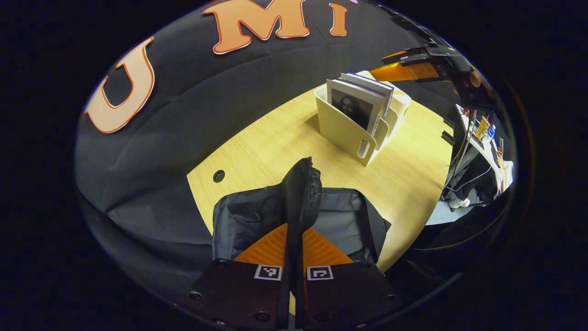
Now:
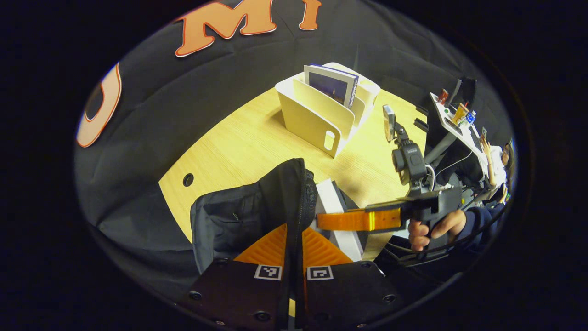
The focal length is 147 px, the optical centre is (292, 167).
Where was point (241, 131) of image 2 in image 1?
[276, 133]
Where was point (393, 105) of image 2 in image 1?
[423, 116]
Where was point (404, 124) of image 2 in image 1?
[432, 136]
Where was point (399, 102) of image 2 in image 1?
[428, 114]
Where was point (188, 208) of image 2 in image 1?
[214, 205]
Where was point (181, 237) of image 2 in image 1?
[203, 231]
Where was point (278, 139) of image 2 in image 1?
[312, 144]
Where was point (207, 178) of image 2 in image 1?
[239, 176]
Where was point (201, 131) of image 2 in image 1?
[235, 130]
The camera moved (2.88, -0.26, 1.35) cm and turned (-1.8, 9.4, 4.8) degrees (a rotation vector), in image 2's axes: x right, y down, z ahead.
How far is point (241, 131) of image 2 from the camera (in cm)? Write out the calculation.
Same point in image 1: (276, 133)
Lens distortion: too large to triangulate
Estimated depth ≈ 54.9 cm
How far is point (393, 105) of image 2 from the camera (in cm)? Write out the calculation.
Same point in image 1: (423, 116)
Lens distortion: too large to triangulate
Estimated depth ≈ 55.0 cm
